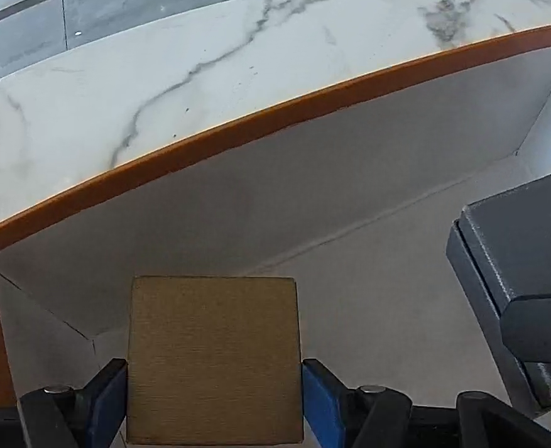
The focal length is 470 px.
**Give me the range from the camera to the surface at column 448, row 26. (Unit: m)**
0.353 metres.

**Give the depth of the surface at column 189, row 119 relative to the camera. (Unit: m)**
0.305 metres.

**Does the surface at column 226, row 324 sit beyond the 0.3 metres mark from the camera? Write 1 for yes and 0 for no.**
0

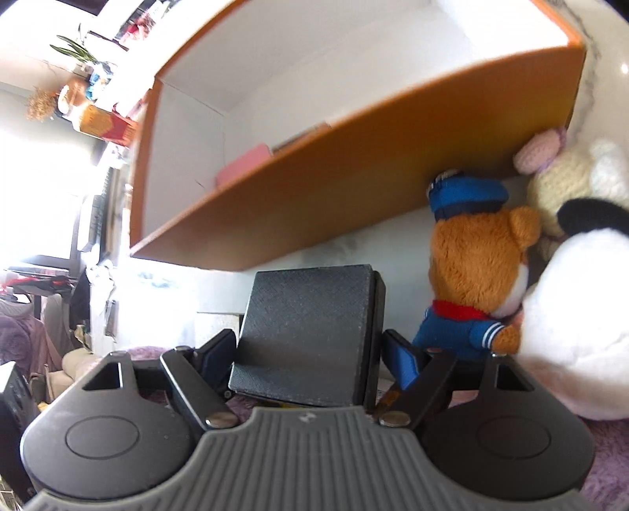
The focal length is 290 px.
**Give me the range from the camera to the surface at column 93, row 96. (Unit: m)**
1.518 metres.

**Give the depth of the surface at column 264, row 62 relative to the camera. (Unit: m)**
0.265 metres.

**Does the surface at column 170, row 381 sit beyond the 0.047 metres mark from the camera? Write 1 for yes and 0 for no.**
1

